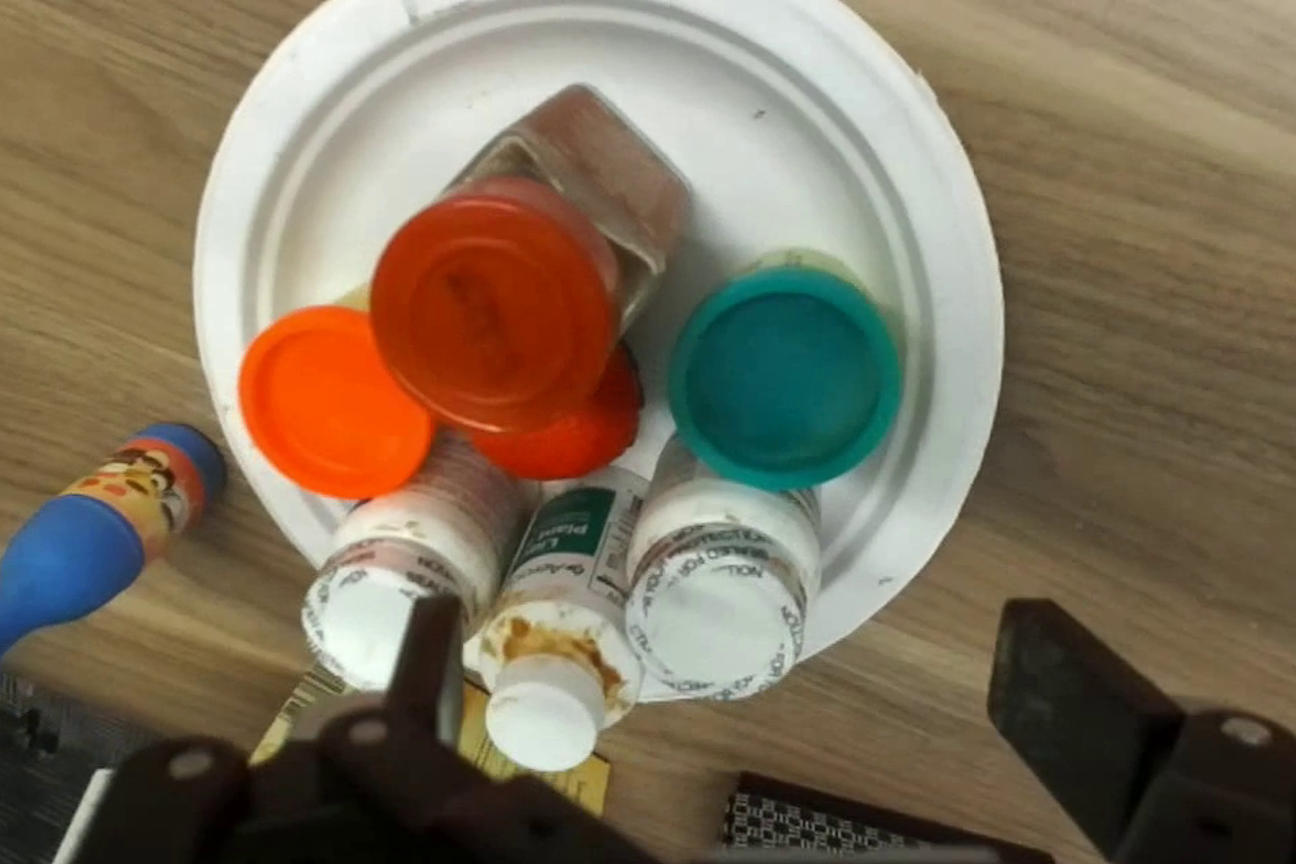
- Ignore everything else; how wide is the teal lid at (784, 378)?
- 1.9 inches
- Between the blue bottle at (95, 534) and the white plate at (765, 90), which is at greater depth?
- The blue bottle
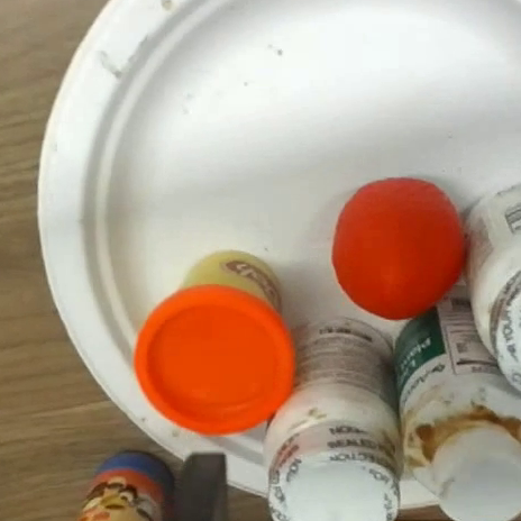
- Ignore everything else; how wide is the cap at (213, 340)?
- 2.0 inches
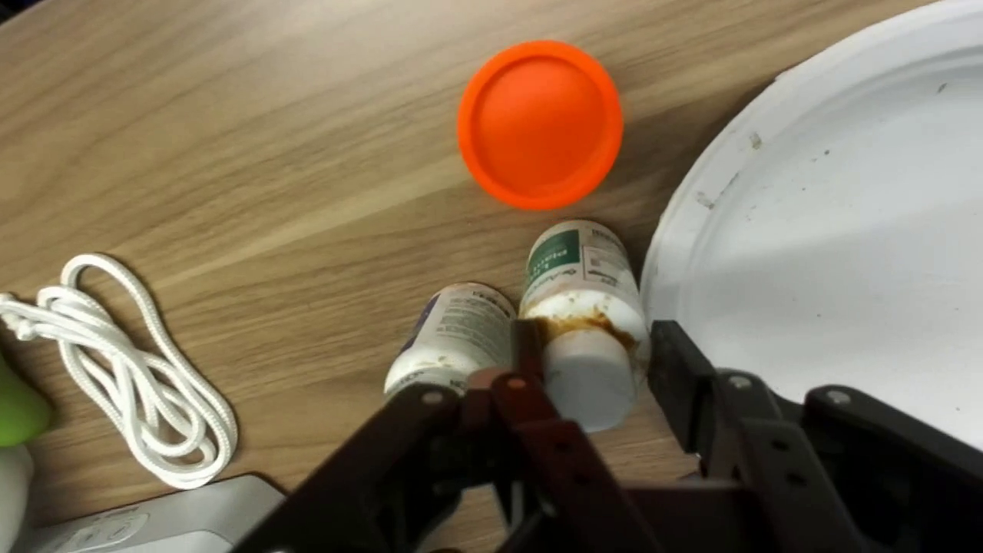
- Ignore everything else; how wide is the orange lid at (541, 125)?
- 2.0 inches
